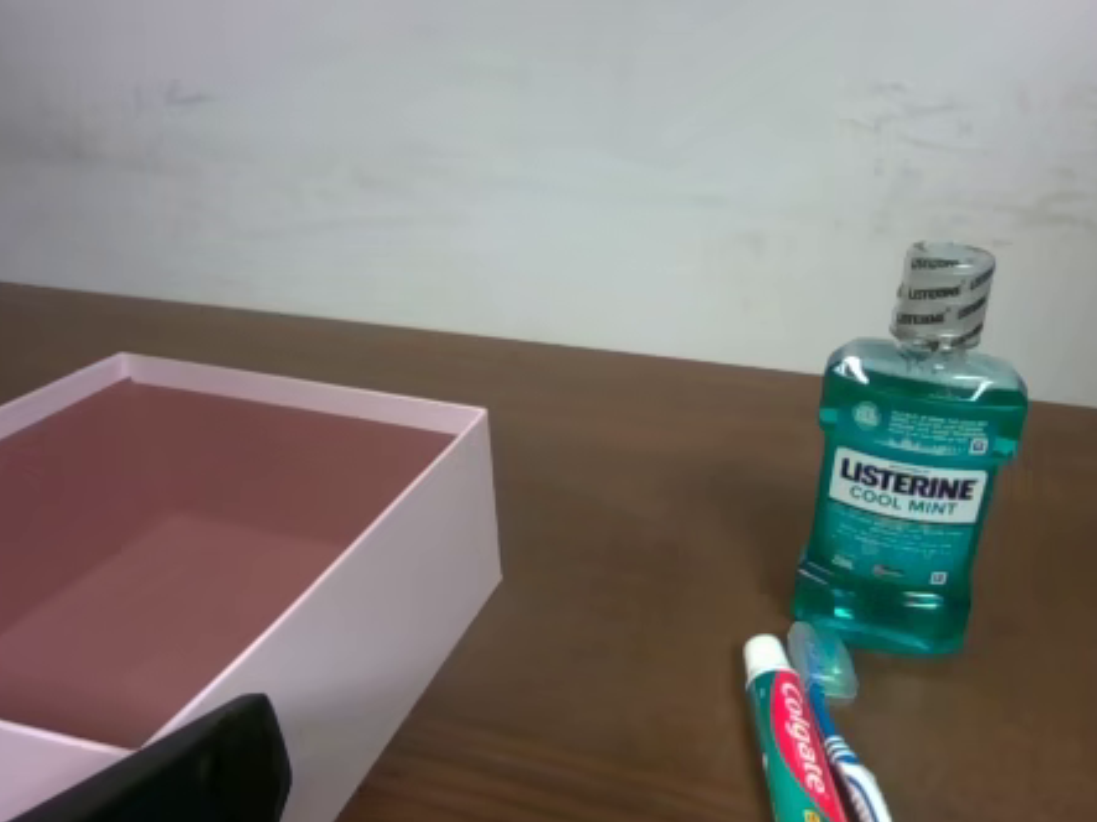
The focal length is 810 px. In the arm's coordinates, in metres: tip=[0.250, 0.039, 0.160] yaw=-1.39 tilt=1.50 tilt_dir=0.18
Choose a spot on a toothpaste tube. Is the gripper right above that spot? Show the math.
Toothpaste tube: pixel (810, 815)
Spot straight below the gripper: below the picture
Gap right in the picture ≈ 0.052 m
Gap up in the picture ≈ 0.106 m
Picture right, in the arm's axes = (cos(yaw), sin(yaw)) = (cos(-1.39), sin(-1.39)) = (0.180, -0.984)
Picture up, in the arm's axes = (-sin(yaw), cos(yaw)) = (0.984, 0.180)
Move = gap right × picture right + gap up × picture up = 0.052 × (0.180, -0.984) + 0.106 × (0.984, 0.180) = (0.114, -0.032) m
New position = tip + move = (0.250, 0.039) + (0.114, -0.032) = (0.364, 0.007) m
Length of the move = √(0.114² + (-0.032)²) = 0.118 m
Lined up (within 0.02 m)? 0.118 ≥ 0.02, so no
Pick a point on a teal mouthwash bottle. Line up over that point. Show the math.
Teal mouthwash bottle: pixel (927, 399)
Spot straight below the gripper: below the picture
Gap right in the picture ≈ 0.095 m
Gap up in the picture ≈ 0.202 m
Picture right, in the arm's axes = (cos(yaw), sin(yaw)) = (cos(-1.39), sin(-1.39)) = (0.180, -0.984)
Picture up, in the arm's axes = (-sin(yaw), cos(yaw)) = (0.984, 0.180)
Move = gap right × picture right + gap up × picture up = 0.095 × (0.180, -0.984) + 0.202 × (0.984, 0.180) = (0.216, -0.057) m
New position = tip + move = (0.250, 0.039) + (0.216, -0.057) = (0.466, -0.018) m
Length of the move = √(0.216² + (-0.057)²) = 0.223 m
Lined up already (within 0.02 m)? 0.223 ≥ 0.02, so no
